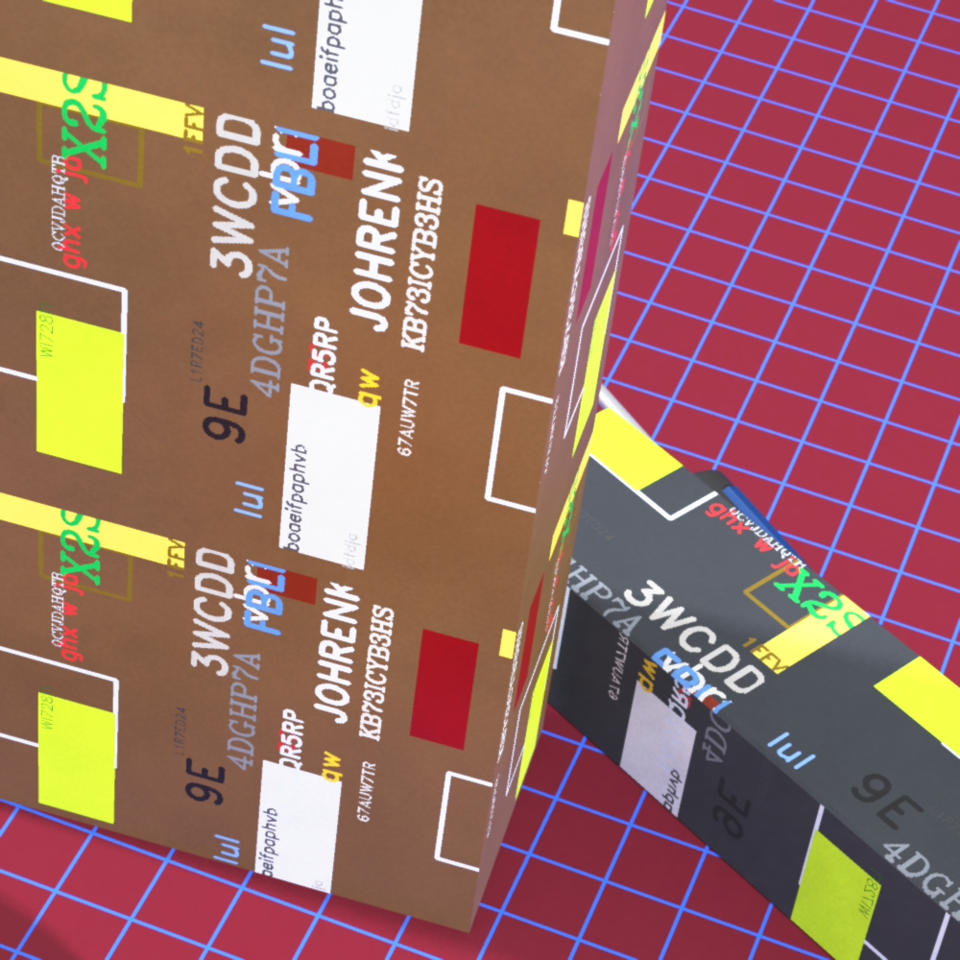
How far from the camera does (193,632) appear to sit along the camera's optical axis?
525 millimetres

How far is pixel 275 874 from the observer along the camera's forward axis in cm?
56.3

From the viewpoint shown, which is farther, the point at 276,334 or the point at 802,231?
the point at 802,231

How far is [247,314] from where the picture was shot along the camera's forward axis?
0.47 m

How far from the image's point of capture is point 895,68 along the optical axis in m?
0.79

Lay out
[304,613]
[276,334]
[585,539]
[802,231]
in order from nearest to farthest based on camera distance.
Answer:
[276,334]
[304,613]
[585,539]
[802,231]

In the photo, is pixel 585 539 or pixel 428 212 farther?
pixel 585 539

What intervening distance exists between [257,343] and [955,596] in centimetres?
22.5

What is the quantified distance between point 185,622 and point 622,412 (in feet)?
0.55

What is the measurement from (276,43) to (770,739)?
0.19 meters

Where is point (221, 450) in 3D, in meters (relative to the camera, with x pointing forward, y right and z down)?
(0.493, -0.044, -0.005)

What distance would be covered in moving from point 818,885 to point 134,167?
20.2 cm

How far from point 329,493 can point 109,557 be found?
4.9cm

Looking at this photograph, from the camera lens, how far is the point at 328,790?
543 mm

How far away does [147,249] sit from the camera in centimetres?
46.8

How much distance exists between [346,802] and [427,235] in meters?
0.14

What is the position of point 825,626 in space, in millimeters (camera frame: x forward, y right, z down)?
(580, 69, 29)

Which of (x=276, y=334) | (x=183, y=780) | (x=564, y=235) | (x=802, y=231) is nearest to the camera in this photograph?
(x=564, y=235)

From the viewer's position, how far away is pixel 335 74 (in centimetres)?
43.5

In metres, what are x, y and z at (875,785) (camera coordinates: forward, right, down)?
(0.550, 0.075, 0.058)

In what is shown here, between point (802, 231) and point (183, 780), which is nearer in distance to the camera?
point (183, 780)

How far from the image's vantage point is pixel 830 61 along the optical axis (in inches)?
31.21

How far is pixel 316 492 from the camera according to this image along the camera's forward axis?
0.49 metres
